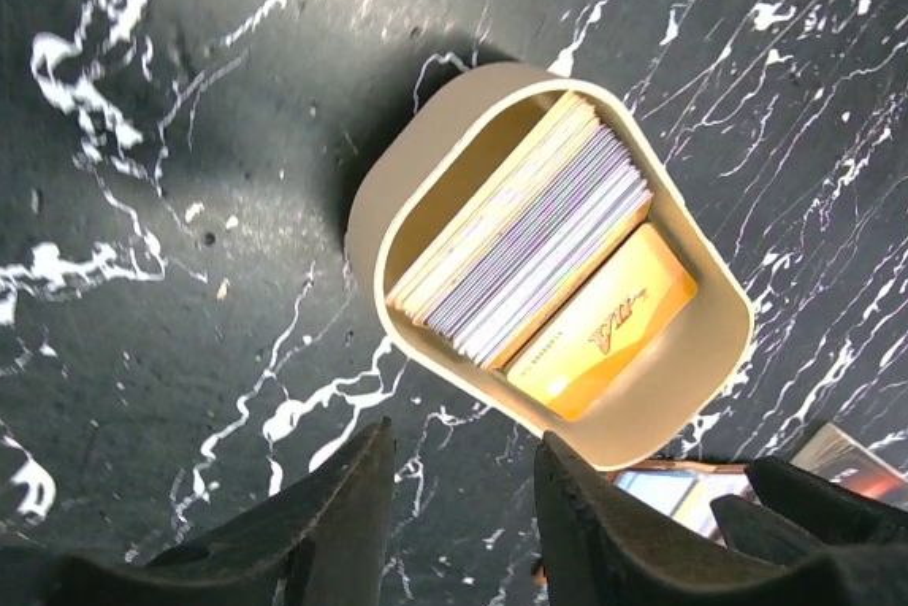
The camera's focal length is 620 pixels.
- How broad is the tan tray seen at (477, 118)?
- around 3.9 inches
- Let me know the depth of the tan tray seen at (477, 118).
- around 6.6 inches
